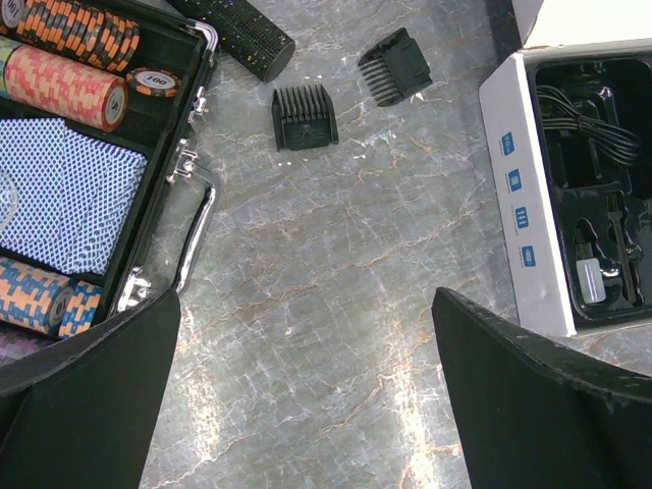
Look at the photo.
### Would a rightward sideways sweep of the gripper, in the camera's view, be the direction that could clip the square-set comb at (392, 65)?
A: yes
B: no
A

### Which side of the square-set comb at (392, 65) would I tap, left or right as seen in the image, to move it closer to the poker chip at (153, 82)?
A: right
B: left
A

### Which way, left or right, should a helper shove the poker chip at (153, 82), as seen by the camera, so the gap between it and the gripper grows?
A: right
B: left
B

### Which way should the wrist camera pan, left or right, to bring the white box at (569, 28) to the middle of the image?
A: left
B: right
B

